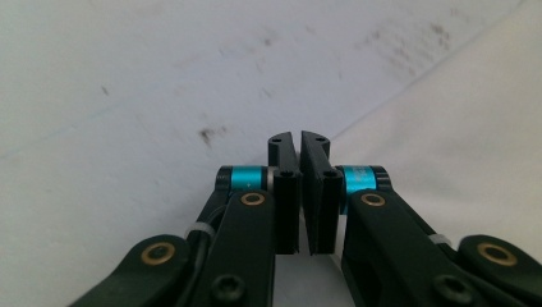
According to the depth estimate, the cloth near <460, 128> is 0.150 m from the camera.
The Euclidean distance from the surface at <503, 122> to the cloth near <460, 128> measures 0.027 m.
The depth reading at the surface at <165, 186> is 0.119 m.
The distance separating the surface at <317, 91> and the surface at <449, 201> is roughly 0.085 m.
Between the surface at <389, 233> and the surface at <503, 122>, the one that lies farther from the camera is the surface at <503, 122>.
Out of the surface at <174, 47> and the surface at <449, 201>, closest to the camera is the surface at <449, 201>.
